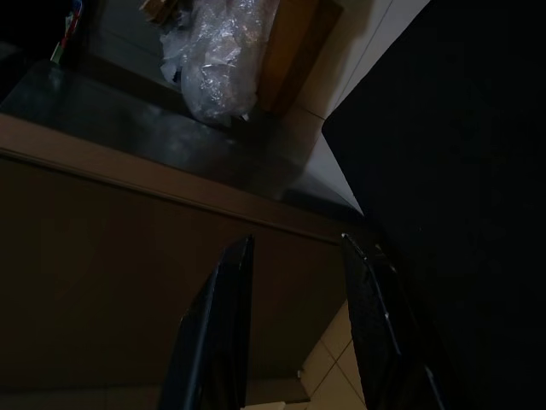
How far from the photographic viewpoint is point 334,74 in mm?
1216

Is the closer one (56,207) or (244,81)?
(56,207)

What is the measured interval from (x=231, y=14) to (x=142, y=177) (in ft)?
2.70

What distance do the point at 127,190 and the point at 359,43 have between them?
0.96m

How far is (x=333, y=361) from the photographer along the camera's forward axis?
3.131 feet

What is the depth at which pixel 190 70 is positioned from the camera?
1187 mm

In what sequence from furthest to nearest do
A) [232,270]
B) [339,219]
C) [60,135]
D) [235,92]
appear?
[235,92] > [339,219] > [60,135] > [232,270]

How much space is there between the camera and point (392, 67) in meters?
1.02

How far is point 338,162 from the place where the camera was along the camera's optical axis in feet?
3.60

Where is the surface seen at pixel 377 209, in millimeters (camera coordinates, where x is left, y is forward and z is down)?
(-283, 941, 15)

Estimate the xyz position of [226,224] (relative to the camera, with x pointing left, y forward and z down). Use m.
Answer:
(0.089, 0.649, 0.037)

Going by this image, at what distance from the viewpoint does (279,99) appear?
4.119 feet

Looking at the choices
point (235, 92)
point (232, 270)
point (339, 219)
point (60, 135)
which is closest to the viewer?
point (232, 270)

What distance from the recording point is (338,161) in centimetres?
109.8

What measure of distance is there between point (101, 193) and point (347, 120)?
2.660 feet

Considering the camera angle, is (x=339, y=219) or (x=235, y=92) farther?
(x=235, y=92)

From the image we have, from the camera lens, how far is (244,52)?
1109 millimetres

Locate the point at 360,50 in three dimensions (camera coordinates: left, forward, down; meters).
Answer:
(-0.288, 1.144, -0.511)

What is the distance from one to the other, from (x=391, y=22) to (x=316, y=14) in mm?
261

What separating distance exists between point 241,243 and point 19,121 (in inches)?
19.95

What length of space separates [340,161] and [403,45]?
14.91 inches

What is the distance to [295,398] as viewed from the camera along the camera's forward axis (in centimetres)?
95.1

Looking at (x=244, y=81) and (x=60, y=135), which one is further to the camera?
(x=244, y=81)
